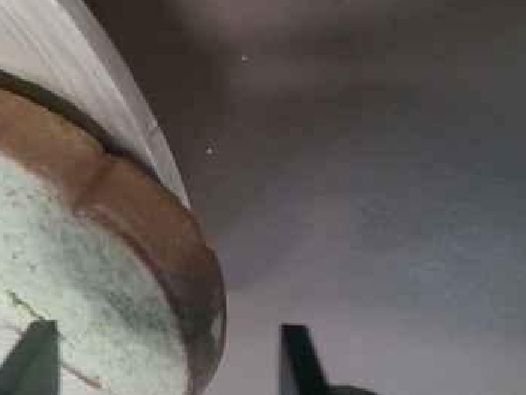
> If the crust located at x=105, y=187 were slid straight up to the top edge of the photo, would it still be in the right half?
no
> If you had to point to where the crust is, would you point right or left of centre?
left
